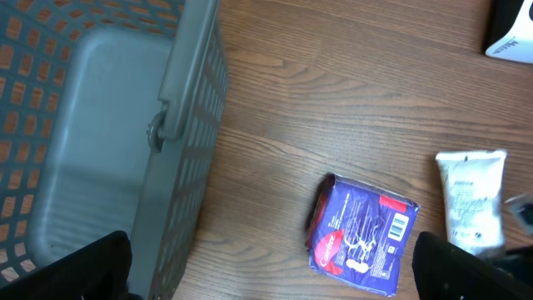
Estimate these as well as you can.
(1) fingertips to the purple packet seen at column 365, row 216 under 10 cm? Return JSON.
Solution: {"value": false}
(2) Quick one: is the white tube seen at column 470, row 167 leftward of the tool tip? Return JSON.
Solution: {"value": false}
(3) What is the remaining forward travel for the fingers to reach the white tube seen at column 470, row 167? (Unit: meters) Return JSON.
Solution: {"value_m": 0.245}
